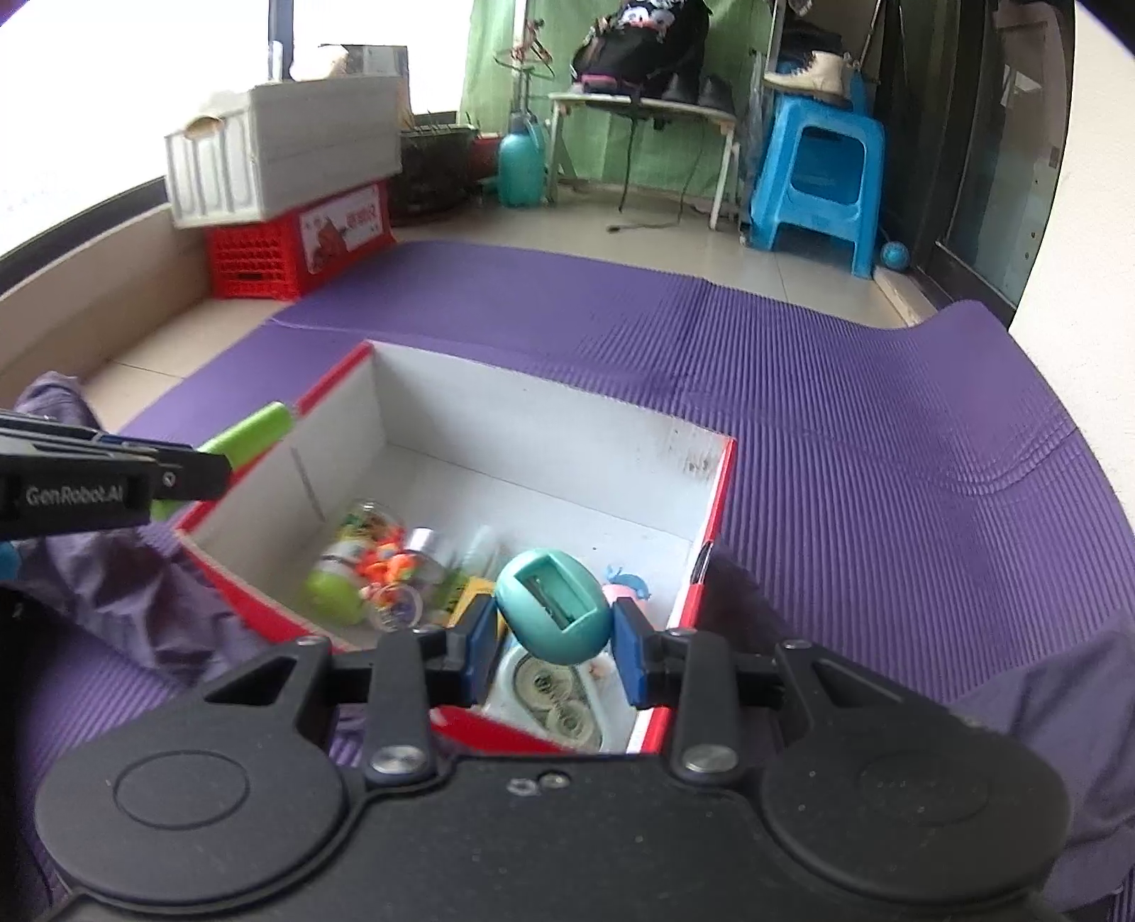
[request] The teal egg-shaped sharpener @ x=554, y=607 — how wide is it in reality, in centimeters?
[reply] roughly 2.6 centimeters
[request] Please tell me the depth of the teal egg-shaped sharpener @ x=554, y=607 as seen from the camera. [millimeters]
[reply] roughly 138 millimeters
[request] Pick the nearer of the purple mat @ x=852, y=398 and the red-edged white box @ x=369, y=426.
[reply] the red-edged white box
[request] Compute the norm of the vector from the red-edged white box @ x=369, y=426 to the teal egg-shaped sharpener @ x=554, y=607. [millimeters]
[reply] roughly 320 millimeters
